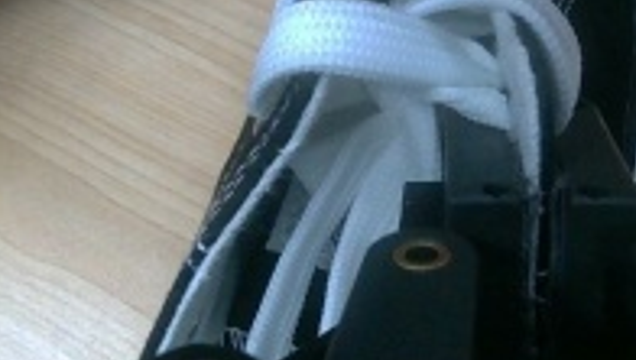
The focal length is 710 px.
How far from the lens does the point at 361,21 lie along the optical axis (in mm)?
98

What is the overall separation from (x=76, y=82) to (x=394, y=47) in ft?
0.447

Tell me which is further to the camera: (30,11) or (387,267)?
(30,11)

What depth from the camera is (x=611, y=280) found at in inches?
2.94

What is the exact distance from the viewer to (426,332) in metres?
0.063

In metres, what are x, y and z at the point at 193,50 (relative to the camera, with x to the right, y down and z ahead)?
(-0.034, -0.037, 0.205)

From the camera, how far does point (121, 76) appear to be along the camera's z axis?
207 mm

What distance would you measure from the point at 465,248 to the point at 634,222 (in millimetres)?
20

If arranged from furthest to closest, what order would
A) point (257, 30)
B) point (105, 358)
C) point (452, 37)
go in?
point (257, 30) > point (105, 358) > point (452, 37)

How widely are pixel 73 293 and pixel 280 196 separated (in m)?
0.094

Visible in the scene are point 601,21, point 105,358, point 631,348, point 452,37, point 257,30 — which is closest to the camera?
point 631,348

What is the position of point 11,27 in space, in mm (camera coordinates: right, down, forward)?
(-88, -45, 221)

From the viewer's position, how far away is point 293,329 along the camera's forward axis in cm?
11.4

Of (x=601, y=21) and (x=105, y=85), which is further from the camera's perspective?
(x=105, y=85)

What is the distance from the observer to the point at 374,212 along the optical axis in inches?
4.30

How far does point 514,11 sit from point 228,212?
0.053 metres

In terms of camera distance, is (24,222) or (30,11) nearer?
(24,222)

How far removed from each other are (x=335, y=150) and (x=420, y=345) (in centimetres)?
5.7

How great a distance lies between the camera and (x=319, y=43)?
0.098m

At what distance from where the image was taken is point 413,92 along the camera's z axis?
10.3 cm

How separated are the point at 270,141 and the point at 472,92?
1.24 inches

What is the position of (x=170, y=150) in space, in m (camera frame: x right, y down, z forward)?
(-0.038, -0.008, 0.197)

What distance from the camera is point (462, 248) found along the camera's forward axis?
2.91 inches
